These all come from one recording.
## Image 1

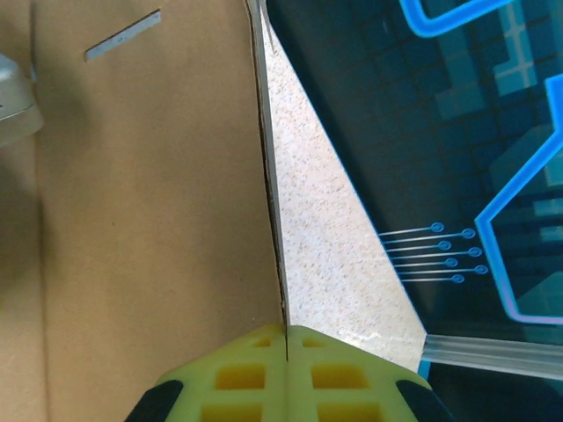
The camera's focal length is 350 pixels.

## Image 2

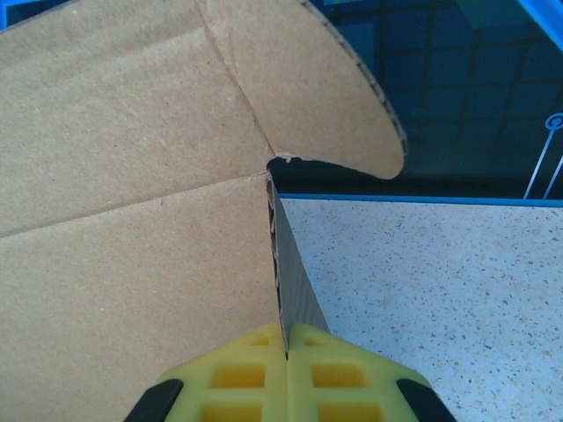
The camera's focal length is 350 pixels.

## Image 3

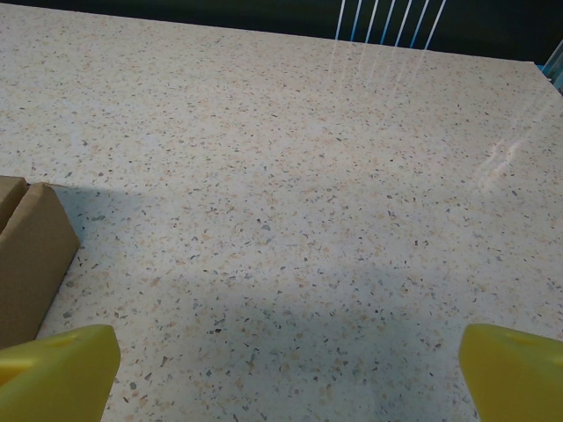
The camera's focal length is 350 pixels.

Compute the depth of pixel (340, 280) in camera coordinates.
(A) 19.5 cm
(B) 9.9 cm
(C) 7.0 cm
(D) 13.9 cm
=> A
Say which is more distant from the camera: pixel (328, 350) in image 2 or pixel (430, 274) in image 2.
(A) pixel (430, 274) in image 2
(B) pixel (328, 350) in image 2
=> A
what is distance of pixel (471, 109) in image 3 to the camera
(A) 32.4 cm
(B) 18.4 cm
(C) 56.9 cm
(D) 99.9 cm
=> A
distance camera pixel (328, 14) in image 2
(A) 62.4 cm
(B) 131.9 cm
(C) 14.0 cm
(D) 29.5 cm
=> D
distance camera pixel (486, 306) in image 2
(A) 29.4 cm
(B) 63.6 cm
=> A
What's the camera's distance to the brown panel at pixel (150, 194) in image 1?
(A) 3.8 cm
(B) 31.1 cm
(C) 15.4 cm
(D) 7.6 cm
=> C
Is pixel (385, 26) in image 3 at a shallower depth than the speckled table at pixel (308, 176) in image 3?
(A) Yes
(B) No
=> B
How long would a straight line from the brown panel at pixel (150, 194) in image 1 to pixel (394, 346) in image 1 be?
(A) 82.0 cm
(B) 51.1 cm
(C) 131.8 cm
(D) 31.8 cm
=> B
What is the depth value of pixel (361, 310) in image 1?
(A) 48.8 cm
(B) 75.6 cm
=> A
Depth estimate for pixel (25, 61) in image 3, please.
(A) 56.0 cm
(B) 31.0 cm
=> B
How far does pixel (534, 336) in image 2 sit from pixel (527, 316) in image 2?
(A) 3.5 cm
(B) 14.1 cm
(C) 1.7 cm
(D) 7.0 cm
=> C
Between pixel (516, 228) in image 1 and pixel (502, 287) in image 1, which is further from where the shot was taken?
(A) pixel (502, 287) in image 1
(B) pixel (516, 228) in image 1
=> A
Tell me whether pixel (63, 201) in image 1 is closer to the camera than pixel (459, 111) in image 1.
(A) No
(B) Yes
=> B
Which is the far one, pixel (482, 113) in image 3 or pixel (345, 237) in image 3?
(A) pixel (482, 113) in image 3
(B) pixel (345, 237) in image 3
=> A
